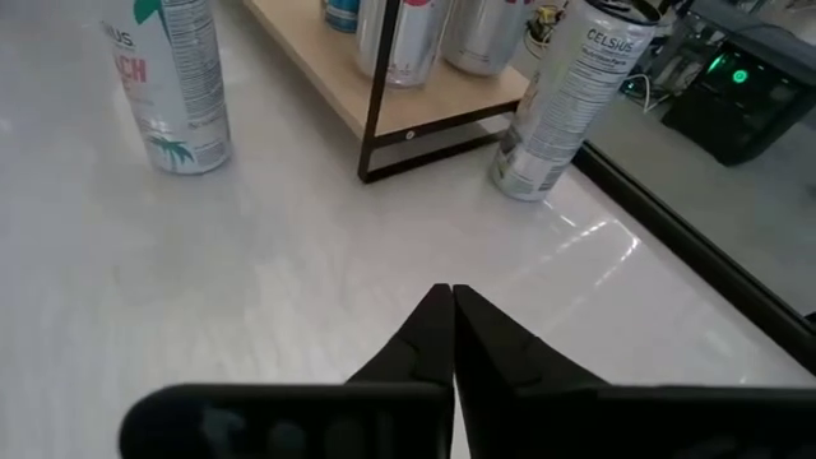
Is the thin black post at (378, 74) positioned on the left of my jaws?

yes

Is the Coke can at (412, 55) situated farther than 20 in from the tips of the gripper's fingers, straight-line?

no

